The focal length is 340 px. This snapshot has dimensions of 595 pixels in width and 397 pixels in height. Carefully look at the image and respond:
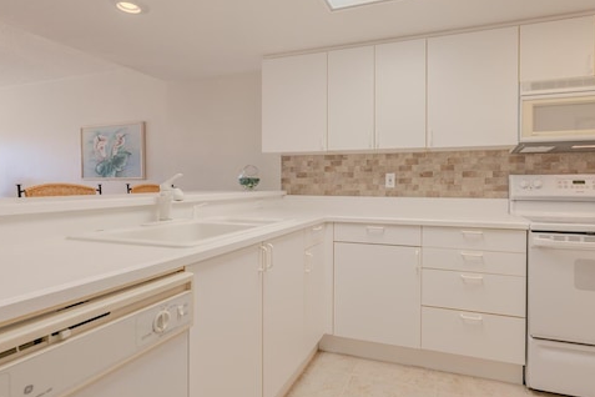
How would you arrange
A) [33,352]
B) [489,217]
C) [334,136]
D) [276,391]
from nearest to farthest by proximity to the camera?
[33,352], [276,391], [489,217], [334,136]

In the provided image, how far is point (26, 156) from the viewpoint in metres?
4.81

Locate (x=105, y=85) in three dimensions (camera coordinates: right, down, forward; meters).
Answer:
(-2.26, -1.35, 4.17)

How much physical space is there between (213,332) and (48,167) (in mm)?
4638

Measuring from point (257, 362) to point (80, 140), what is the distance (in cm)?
412

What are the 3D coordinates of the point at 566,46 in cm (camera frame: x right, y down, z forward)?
(157, -89, 183)

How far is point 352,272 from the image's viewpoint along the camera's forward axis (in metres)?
2.07

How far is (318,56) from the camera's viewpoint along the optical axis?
2.44 m

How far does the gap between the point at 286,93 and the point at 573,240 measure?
6.62 ft

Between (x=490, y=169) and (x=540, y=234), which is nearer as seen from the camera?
(x=540, y=234)

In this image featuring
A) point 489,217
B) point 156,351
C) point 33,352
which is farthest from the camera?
point 489,217

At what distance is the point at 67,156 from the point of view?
4.48 meters

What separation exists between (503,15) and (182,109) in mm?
2930

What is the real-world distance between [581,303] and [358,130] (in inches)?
62.9

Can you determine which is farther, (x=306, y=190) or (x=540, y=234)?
(x=306, y=190)

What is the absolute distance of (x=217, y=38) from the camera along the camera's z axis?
7.76ft

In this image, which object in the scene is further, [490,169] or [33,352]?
[490,169]

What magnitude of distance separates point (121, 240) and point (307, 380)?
1279 millimetres

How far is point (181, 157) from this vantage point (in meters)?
3.62

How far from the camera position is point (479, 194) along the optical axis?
2.27 m

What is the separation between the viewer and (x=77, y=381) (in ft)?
2.31

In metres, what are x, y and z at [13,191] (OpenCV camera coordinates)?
(-3.87, -0.10, 4.94)

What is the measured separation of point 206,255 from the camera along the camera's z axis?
1.08m
